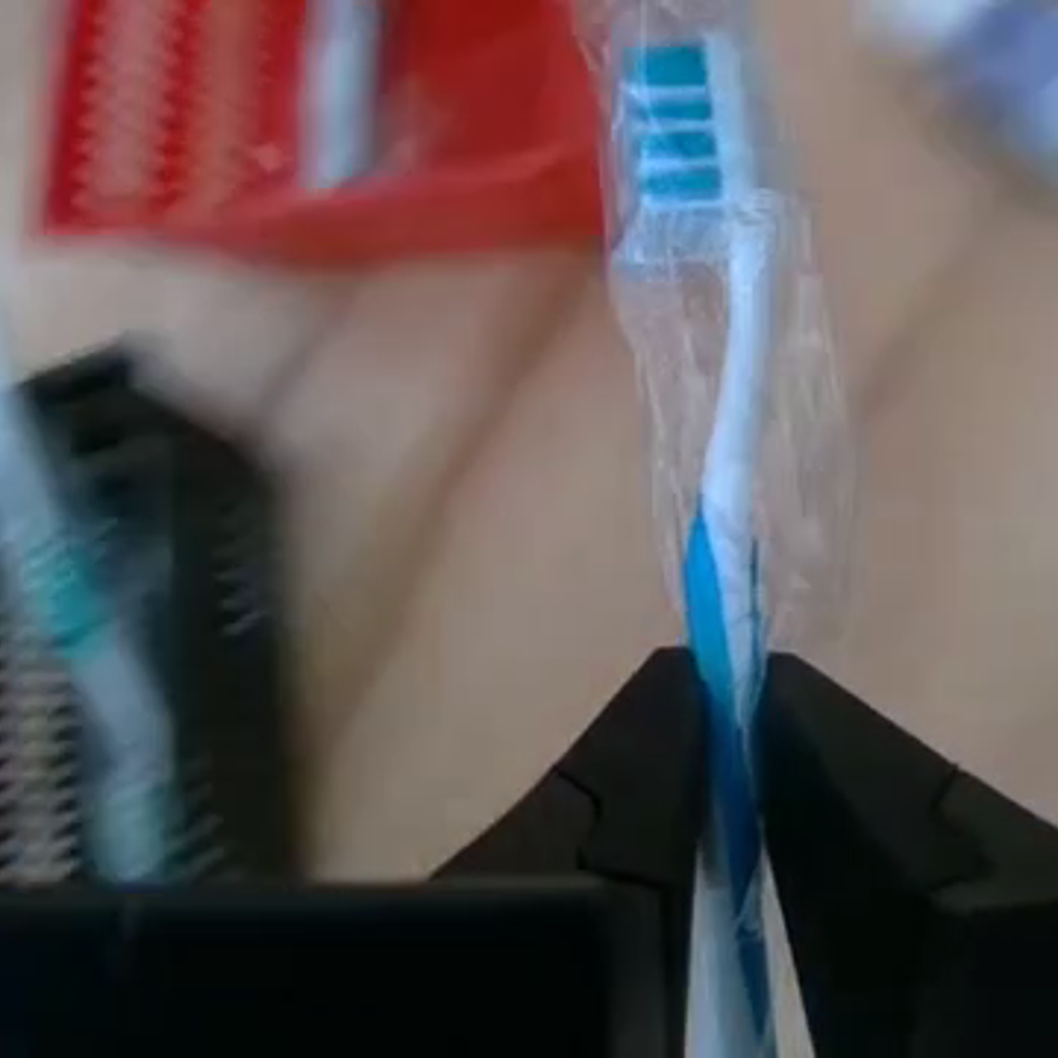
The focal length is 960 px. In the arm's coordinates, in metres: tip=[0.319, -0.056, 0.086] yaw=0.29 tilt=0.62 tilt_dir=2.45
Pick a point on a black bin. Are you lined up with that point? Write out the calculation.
Black bin: at (48, 677)
Spot straight below the gripper: (864, 697)
Error right in the picture ≈ -0.199 m
Error up in the picture ≈ 0.005 m
Picture right, in the arm's axes = (cos(yaw), sin(yaw)) = (cos(0.29), sin(0.29)) = (0.958, 0.286)
Picture up, in the arm's axes = (-sin(yaw), cos(yaw)) = (-0.286, 0.958)
Move = error right × picture right + error up × picture up = -0.199 × (0.958, 0.286) + 0.005 × (-0.286, 0.958) = (-0.192, -0.052) m
Goal = tip + move = (0.319, -0.056) + (-0.192, -0.052) = (0.127, -0.108) m
Distance to move = √((-0.192)² + (-0.052)²) = 0.199 m
Lined up (within 0.02 m)? 0.199 ≥ 0.02, so no
